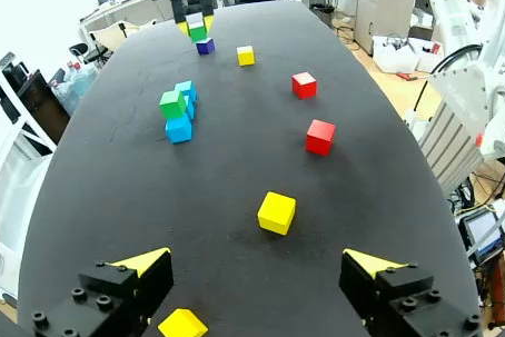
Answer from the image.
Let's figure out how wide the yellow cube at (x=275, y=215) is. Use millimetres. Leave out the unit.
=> 33
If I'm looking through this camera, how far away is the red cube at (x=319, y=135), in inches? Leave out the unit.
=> 11.0
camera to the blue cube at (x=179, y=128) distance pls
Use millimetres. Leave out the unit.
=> 318
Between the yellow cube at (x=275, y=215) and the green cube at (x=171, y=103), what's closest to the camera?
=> yellow cube
